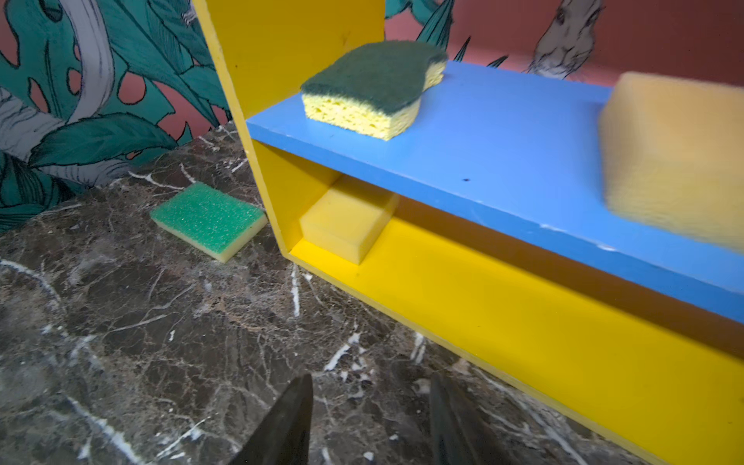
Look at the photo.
Do I correct left or right to get aligned with the green sponge at (205, 217)? -> Left
What's the spacing between the jaw tips and the wavy sponge at (362, 95)? -> ~138 millimetres
Work out how much the end effector should move sideways and vertically to point at the yellow sponge at (670, 121). -> Right 136 millimetres; up 80 millimetres
depth from camera for the yellow sponge at (670, 121) -> ~116 millimetres
Q: how far are the fingertips from the blue board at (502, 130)? -> ~165 millimetres
How far must you still advance to be level with the green sponge at (205, 217)? -> ~218 millimetres
